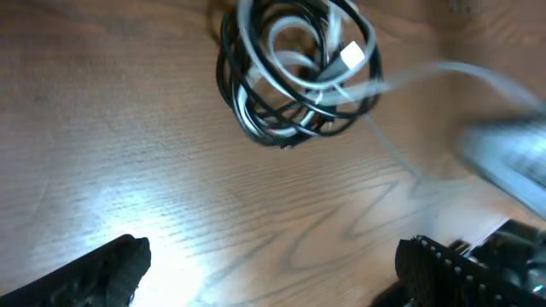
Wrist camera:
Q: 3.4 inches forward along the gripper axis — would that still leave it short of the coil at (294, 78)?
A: yes
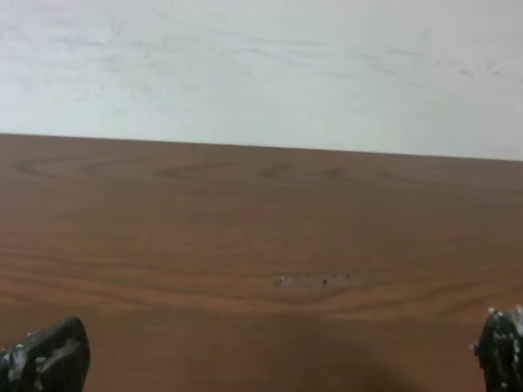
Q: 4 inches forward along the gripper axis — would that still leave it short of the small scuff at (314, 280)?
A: yes
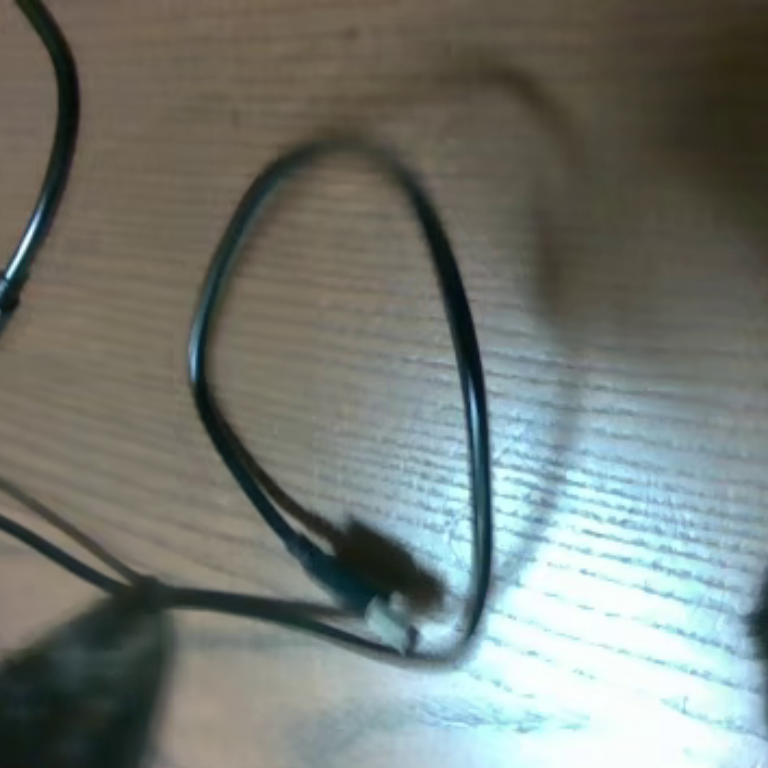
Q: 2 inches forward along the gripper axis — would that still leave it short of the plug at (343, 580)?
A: yes
